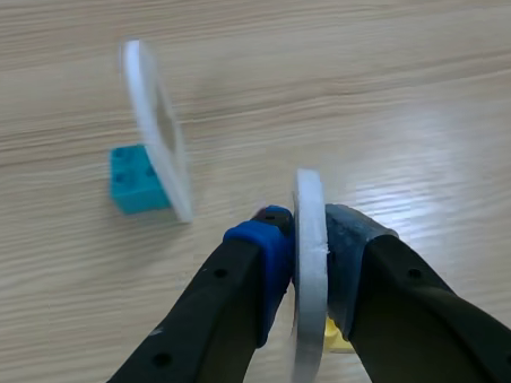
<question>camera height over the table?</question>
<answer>222mm</answer>
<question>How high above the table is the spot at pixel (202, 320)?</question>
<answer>148mm</answer>
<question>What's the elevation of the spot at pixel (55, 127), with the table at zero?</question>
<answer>0mm</answer>
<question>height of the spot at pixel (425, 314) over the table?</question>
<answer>144mm</answer>
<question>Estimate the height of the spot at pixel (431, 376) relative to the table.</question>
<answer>139mm</answer>
